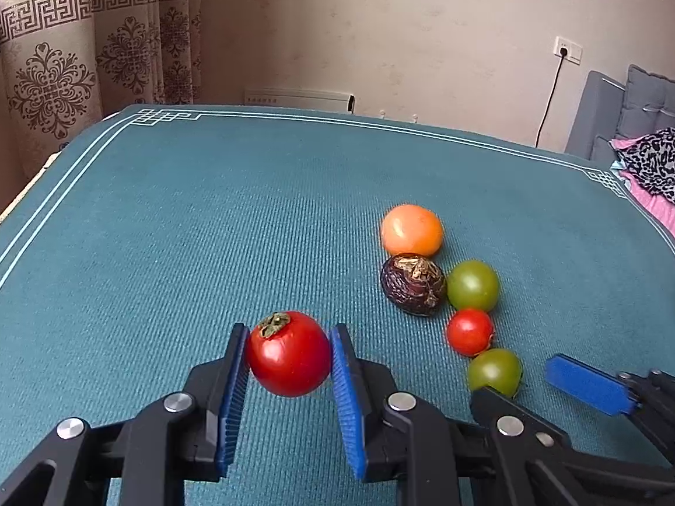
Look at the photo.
Measure the width of the red tomato seen at <289, 353> from the image. In inches, please.
~1.1 in
How far is the red tomato seen at <289, 353> from me, looking through this camera in inches?
~4.2 in
